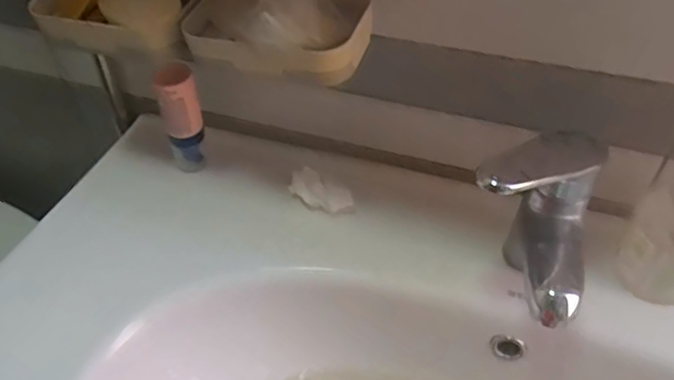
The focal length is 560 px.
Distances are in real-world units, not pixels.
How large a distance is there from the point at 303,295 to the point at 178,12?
252 mm

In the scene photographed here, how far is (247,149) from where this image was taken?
556 millimetres

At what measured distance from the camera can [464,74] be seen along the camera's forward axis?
46.4 centimetres

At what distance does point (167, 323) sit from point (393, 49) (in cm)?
29.0

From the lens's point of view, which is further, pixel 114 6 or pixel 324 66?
pixel 114 6

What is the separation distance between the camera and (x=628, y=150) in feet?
1.553

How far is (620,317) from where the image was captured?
18.90 inches

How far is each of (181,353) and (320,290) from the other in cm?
12.7

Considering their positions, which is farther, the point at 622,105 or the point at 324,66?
the point at 622,105

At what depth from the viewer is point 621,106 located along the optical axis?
441 mm

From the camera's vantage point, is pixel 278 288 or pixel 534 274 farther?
pixel 278 288

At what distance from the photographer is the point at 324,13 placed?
1.255 feet

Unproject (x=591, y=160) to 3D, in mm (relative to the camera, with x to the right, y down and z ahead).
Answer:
(168, -20, 368)

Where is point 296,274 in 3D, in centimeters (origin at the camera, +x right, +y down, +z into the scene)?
(-3.5, 7.3, 48.8)

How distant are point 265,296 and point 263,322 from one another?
0.023m

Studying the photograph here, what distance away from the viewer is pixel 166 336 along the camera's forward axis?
45.7 cm

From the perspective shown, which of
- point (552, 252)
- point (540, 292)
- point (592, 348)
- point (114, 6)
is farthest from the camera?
point (592, 348)

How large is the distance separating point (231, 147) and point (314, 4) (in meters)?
0.214

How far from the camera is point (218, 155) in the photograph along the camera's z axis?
553 millimetres

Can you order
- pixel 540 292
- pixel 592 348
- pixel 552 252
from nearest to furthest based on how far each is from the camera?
pixel 540 292 → pixel 552 252 → pixel 592 348

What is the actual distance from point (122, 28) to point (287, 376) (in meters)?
0.316

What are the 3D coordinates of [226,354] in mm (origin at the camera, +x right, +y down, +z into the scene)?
(-95, 141, 479)

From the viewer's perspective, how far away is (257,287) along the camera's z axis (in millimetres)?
483
